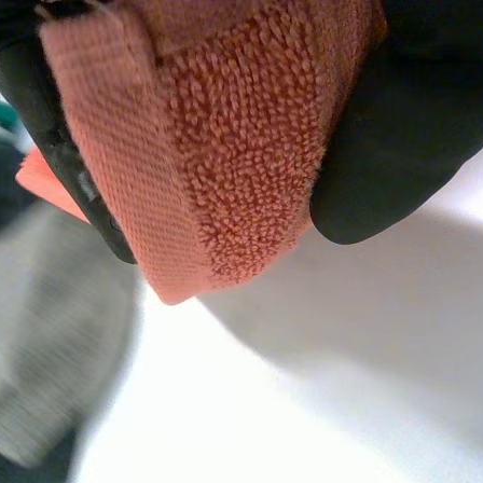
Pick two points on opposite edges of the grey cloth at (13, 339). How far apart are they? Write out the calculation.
True size: about 15.7 cm
Edge pixels: (13, 225), (13, 460)
Size in the image = 460 - 225 = 235 px
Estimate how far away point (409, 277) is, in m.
0.168
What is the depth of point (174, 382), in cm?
22.5
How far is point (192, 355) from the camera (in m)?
0.223
